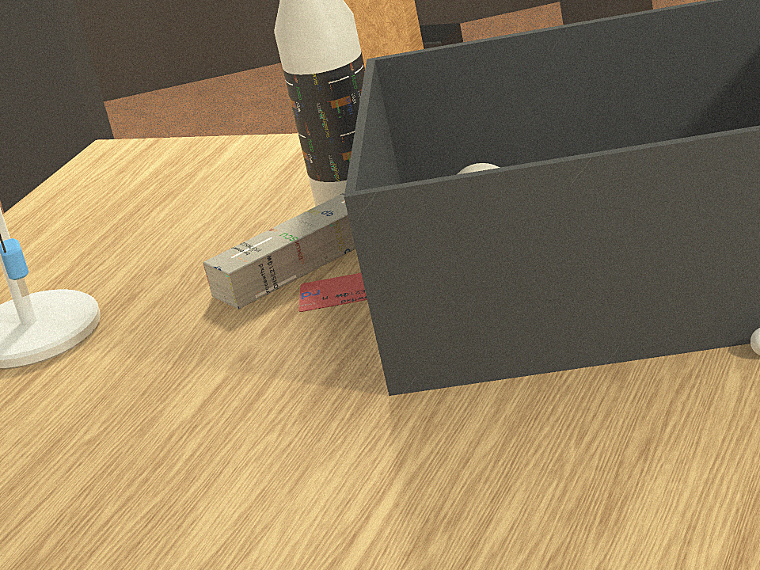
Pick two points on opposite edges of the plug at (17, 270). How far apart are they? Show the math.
True size ~ 4.7 cm
Edges: (7, 239), (25, 295)
Size in pixels = sqrt((25 - 7)**2 + (295 - 239)**2) = 59 px
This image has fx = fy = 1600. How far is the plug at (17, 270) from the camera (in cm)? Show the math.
Distance = focal length * true size / size in pixels = 1600 * 4.7 / 59 = 127.5 cm
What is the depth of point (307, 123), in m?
1.510
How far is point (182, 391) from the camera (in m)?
1.305
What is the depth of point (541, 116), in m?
1.434
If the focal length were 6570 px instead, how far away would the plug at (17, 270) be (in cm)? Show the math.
Distance = focal length * true size / size in pixels = 6570 * 4.7 / 59 = 523.4 cm
